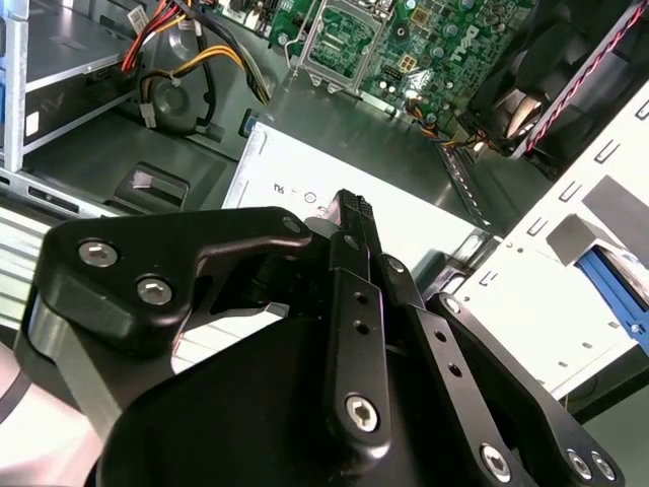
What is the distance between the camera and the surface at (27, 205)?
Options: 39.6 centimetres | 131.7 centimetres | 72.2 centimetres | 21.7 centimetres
21.7 centimetres
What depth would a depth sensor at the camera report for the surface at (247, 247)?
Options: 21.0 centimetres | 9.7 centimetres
9.7 centimetres
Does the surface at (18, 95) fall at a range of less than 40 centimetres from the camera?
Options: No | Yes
Yes
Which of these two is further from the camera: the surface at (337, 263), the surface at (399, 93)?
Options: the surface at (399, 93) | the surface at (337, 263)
the surface at (399, 93)
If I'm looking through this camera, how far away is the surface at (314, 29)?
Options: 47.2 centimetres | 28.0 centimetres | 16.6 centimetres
28.0 centimetres
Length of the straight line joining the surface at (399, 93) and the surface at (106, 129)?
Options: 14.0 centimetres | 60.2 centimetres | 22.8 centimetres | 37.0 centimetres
22.8 centimetres
